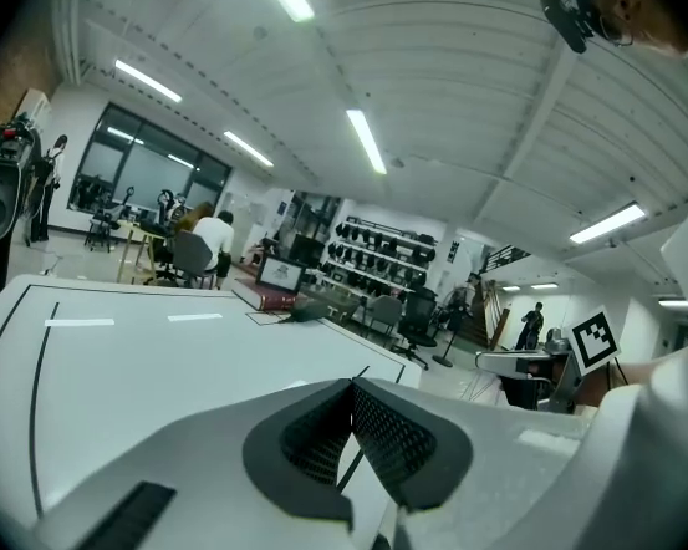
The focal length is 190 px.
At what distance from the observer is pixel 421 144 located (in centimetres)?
216.5

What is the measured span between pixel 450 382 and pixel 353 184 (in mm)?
4423

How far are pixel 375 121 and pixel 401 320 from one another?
284.6 cm

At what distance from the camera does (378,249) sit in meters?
3.464

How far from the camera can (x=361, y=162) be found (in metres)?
3.206

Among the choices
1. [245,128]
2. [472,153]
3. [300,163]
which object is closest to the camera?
[472,153]

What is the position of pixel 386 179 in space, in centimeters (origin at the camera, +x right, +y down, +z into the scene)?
(82.2, -189.3, 345.2)

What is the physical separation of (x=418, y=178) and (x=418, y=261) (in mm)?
1480

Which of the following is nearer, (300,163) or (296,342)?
(296,342)

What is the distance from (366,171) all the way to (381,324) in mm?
2987

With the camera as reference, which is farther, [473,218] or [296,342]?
[473,218]

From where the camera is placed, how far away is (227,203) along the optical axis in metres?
4.237

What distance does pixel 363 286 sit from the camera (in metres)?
3.524

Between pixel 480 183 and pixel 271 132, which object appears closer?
pixel 480 183

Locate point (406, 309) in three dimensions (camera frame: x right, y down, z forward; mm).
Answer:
(964, 531, 2787)

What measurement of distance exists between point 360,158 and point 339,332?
11.189 ft

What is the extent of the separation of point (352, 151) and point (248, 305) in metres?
3.320

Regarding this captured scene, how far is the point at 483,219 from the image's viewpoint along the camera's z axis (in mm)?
3182

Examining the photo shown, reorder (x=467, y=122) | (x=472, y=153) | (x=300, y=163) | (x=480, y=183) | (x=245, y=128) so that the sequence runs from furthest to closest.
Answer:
(x=300, y=163) → (x=245, y=128) → (x=480, y=183) → (x=472, y=153) → (x=467, y=122)

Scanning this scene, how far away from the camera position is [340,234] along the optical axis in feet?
12.041

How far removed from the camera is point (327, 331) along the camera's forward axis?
55.5 cm

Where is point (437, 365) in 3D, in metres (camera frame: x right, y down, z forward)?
(1.538, 1.492, 2.703)

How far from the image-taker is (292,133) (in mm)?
2902
